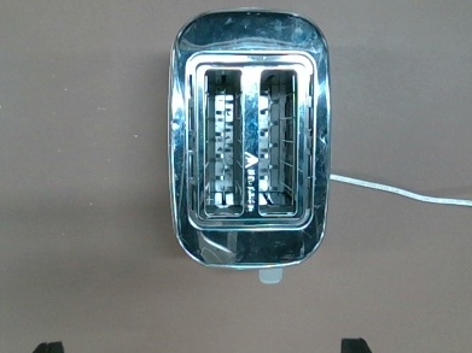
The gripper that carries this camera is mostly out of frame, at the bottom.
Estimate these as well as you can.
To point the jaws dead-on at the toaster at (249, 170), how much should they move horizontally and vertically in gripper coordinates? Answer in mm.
Aligning the claw with the toaster at (249, 170) in the tool frame takes 27 mm to the right and 34 mm up.
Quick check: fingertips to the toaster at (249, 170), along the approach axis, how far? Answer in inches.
The toaster at (249, 170) is 11.6 in ahead.
